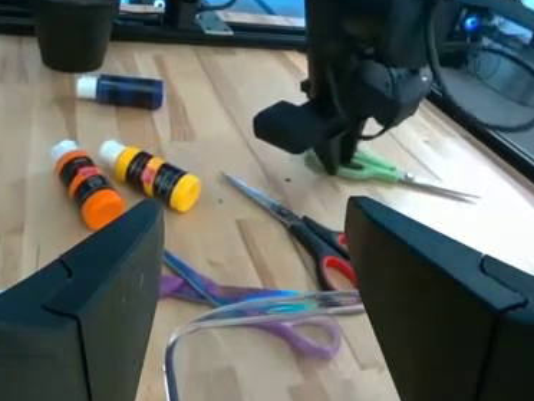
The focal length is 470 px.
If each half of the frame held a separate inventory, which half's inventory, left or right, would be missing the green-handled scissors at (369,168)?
left
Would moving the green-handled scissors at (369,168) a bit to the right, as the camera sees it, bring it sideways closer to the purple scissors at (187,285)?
no
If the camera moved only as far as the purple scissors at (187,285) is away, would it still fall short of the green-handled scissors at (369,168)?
yes
